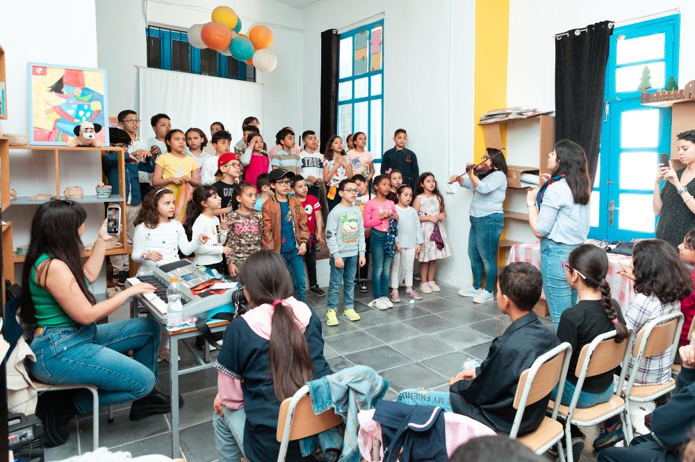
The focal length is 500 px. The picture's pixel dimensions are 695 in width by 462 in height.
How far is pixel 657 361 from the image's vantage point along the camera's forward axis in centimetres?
231

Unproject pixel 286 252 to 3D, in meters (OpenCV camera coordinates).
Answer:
(-0.51, 0.18, 4.16)

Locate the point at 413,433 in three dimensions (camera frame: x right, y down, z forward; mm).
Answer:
(186, 565, 1398)

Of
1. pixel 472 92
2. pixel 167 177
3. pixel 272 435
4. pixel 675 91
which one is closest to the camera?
pixel 272 435

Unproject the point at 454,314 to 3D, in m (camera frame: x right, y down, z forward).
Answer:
(1.01, 0.78, 4.72)

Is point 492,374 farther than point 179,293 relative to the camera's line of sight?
No

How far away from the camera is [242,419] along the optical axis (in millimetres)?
1860

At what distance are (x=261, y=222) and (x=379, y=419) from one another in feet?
8.84

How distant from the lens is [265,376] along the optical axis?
5.60ft

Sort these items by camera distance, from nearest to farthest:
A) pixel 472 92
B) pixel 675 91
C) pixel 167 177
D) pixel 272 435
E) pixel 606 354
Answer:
pixel 272 435
pixel 606 354
pixel 675 91
pixel 167 177
pixel 472 92

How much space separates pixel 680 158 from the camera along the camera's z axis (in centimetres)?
332

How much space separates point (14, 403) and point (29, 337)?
14.4 inches

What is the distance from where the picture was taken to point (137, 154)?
188 inches

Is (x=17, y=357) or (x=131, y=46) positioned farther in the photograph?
(x=131, y=46)

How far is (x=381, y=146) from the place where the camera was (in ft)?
23.1

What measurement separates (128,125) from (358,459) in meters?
4.49

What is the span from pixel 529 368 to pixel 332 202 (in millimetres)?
4567

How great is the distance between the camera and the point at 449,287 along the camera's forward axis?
5.81 metres

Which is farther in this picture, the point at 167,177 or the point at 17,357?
the point at 167,177

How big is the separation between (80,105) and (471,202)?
12.3 ft

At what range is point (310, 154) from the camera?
19.0 ft

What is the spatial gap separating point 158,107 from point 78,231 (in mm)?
5652

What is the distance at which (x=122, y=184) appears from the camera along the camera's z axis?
3713 millimetres
